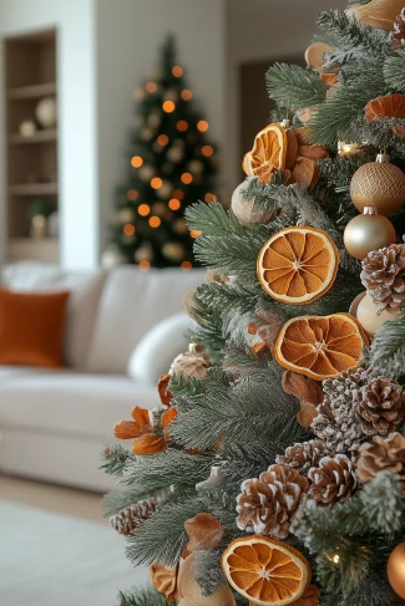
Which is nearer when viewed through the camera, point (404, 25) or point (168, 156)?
point (404, 25)

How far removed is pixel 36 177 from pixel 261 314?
21.0 feet

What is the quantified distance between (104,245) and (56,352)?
6.92 ft

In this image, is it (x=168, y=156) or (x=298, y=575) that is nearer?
(x=298, y=575)

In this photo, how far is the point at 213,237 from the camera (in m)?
1.12

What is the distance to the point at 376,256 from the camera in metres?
0.96

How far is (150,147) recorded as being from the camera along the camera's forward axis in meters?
6.30

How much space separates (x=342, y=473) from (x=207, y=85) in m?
6.30

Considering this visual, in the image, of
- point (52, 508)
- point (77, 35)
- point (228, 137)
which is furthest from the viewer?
point (228, 137)

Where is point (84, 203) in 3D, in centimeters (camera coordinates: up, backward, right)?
(71, -630, -84)

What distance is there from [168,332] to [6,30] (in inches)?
162

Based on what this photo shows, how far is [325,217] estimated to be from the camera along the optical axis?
43.1 inches

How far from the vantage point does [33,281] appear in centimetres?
461

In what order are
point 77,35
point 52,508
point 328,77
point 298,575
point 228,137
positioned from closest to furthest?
point 298,575, point 328,77, point 52,508, point 77,35, point 228,137

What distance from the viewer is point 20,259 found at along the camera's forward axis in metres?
7.01

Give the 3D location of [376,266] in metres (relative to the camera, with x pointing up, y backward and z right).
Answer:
(0.04, -0.96, 0.19)

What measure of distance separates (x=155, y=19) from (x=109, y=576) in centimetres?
484

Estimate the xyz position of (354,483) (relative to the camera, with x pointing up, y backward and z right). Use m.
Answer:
(-0.18, -0.91, 0.16)

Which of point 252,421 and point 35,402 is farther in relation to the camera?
point 35,402

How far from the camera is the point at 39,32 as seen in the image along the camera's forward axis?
262 inches

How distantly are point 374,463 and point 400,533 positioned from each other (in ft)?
0.48

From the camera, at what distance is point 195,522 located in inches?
42.5

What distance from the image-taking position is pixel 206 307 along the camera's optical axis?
1.26m
